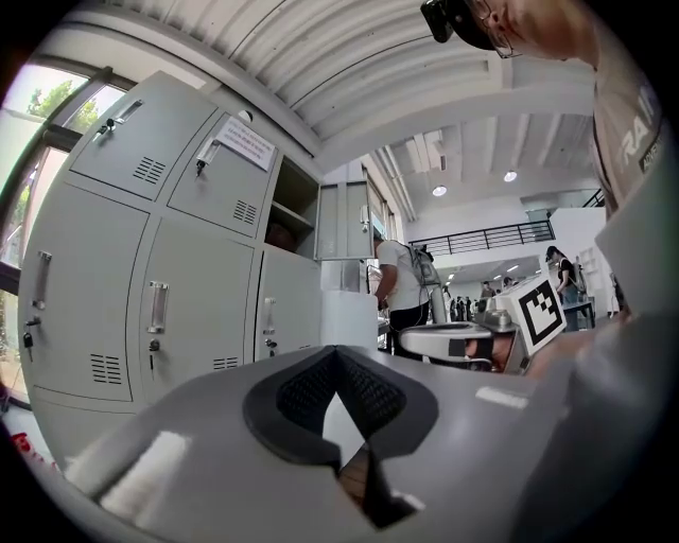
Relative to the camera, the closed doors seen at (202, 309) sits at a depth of 31 cm.
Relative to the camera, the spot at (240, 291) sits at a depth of 40 cm.
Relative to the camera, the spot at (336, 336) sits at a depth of 67 cm.
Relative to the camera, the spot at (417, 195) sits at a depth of 583 cm.
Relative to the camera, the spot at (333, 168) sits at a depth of 158 cm.
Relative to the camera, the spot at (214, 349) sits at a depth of 31 cm.
